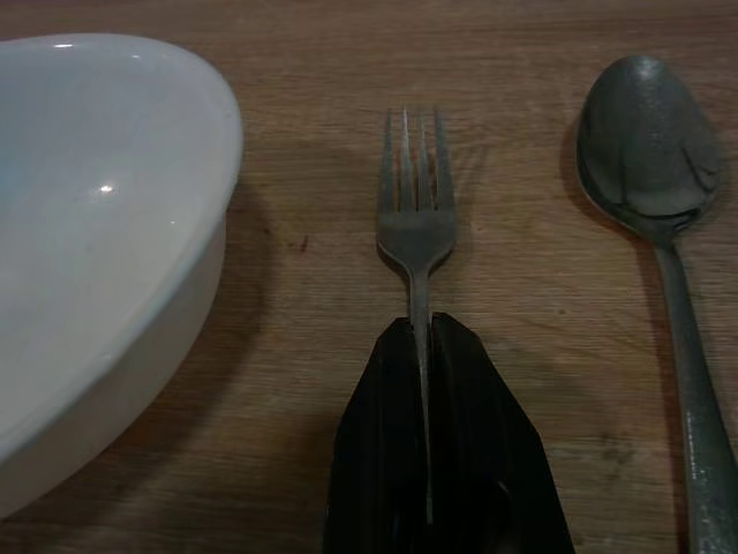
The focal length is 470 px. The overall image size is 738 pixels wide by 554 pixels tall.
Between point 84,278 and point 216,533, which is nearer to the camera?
point 216,533

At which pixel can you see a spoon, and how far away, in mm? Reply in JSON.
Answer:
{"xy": [652, 163], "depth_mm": 122}

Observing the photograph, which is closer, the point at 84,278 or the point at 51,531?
the point at 51,531

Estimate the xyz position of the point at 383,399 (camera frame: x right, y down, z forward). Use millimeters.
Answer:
(2, 21, 75)

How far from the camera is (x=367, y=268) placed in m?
0.130

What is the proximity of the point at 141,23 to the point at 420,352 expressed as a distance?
0.780 ft

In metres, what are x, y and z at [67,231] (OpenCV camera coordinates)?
(-0.094, -0.012, 0.144)

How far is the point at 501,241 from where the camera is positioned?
130 millimetres

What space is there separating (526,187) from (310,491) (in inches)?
4.04

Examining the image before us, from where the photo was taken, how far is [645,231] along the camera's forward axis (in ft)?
0.401

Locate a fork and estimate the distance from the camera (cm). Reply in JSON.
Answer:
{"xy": [414, 218], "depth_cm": 12.3}

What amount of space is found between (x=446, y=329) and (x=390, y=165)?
0.071 m

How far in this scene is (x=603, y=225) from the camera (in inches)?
5.08

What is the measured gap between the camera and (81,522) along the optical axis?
98 mm

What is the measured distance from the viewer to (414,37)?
0.200 metres

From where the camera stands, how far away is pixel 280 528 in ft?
0.311

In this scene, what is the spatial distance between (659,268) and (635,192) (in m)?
0.021

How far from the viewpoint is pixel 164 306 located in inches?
2.92

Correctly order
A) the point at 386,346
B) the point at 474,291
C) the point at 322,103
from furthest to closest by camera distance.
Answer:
the point at 322,103 > the point at 474,291 > the point at 386,346
